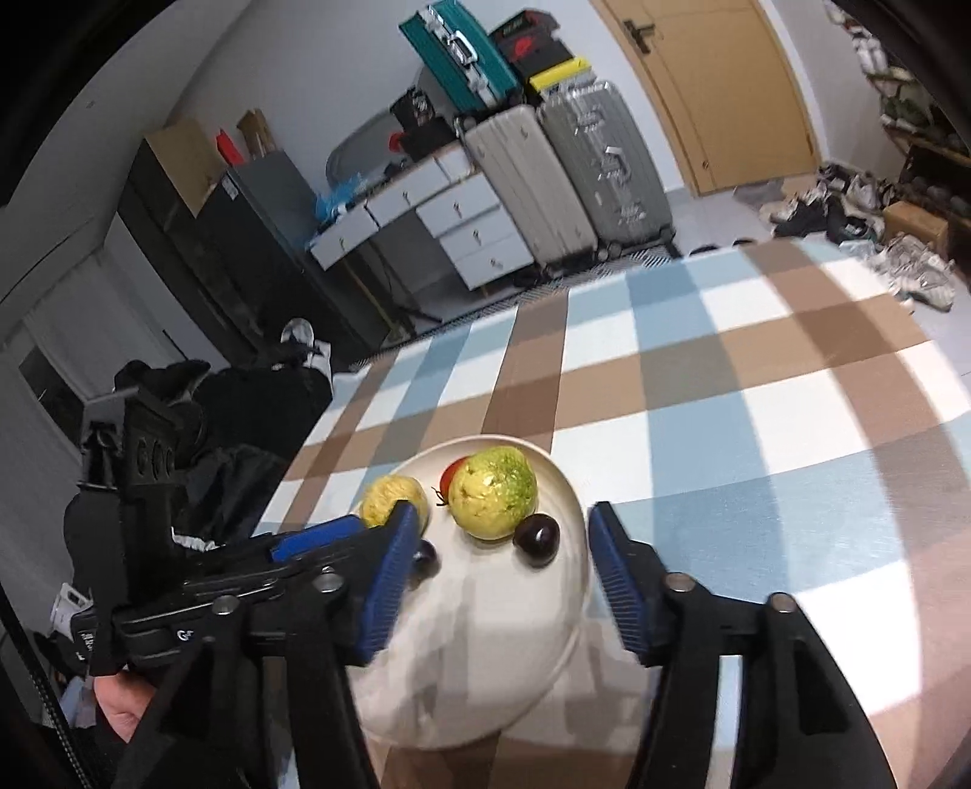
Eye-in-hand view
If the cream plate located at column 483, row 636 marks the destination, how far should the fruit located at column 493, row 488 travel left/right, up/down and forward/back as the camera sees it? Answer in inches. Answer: Left: 0.2 inches; down: 3.3 inches; back: 0.6 inches
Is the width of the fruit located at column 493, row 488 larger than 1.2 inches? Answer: Yes
